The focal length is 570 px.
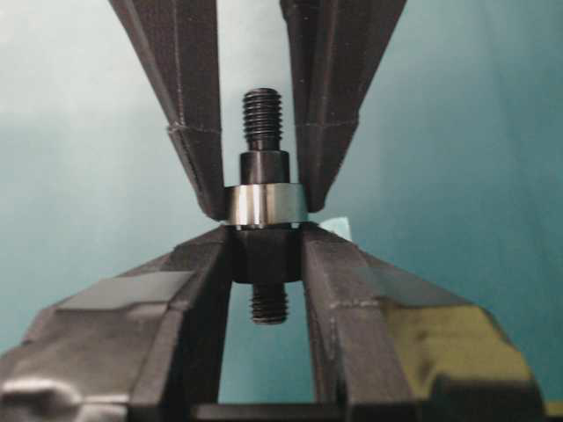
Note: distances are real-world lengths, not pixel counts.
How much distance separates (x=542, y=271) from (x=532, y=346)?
31 millimetres

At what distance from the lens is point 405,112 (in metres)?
0.263

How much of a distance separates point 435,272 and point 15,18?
25.6cm

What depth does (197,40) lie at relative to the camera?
4.29 inches

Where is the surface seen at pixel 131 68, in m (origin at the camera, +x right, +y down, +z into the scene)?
(-0.074, -0.076, 0.288)

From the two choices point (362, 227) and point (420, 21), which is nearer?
point (362, 227)

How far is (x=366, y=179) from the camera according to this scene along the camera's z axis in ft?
0.823

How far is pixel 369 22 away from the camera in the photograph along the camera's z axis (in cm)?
11.2

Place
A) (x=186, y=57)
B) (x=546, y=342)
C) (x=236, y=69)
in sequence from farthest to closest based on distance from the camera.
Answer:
1. (x=236, y=69)
2. (x=546, y=342)
3. (x=186, y=57)

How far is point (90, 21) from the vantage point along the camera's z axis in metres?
0.304

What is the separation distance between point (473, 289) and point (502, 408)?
175 mm

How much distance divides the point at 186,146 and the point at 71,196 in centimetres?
16.1

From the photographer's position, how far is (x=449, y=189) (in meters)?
0.246

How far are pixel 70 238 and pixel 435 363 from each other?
0.215 m

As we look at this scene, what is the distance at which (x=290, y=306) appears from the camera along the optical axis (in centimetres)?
23.2

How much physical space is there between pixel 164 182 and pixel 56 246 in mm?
55

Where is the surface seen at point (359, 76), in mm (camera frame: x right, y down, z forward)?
(17, -30, 118)

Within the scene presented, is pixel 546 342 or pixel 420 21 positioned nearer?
pixel 546 342

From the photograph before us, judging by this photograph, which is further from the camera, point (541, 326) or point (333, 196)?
point (333, 196)

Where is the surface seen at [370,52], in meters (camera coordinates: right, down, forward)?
(0.019, -0.034, 0.115)

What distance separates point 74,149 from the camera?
271mm

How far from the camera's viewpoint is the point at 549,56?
26.8 centimetres

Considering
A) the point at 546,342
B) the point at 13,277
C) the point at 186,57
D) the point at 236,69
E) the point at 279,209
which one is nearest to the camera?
the point at 186,57
